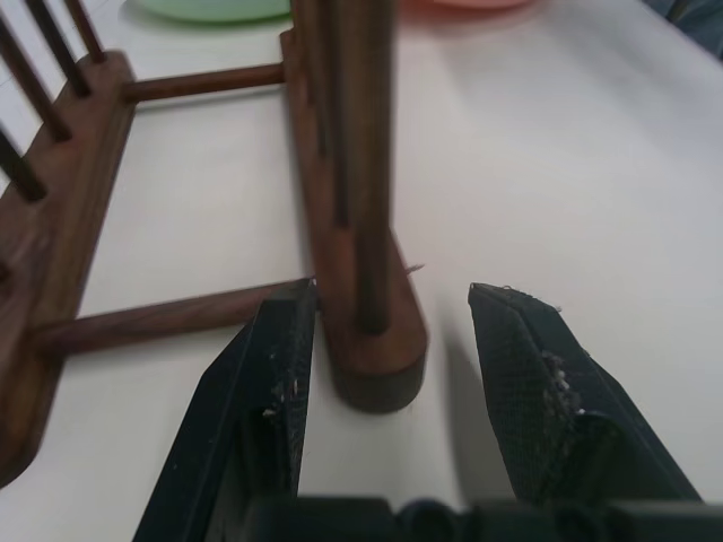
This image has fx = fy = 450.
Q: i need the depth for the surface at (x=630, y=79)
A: 20.4 centimetres
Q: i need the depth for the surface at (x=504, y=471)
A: 9.7 centimetres
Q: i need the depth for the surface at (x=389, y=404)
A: 10.4 centimetres
